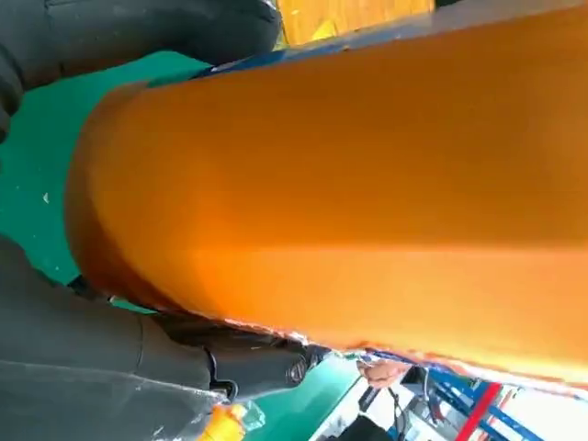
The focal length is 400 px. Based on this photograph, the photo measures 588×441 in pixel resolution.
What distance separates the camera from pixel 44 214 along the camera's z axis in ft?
0.771

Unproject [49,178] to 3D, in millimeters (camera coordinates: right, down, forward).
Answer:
(-147, -25, 228)

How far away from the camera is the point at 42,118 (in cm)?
21.3

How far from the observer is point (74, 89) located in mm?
218

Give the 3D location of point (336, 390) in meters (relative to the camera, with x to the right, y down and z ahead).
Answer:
(0.076, 0.305, 0.713)

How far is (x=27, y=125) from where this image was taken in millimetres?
209

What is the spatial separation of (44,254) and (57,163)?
0.062 metres

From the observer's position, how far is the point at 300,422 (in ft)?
2.184

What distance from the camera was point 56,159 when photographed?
0.227m

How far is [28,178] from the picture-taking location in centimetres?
22.0

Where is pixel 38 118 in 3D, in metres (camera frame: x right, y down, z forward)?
(-0.142, -0.057, 0.211)

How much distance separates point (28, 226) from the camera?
23.1 centimetres

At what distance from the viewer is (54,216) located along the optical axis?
24.0 centimetres
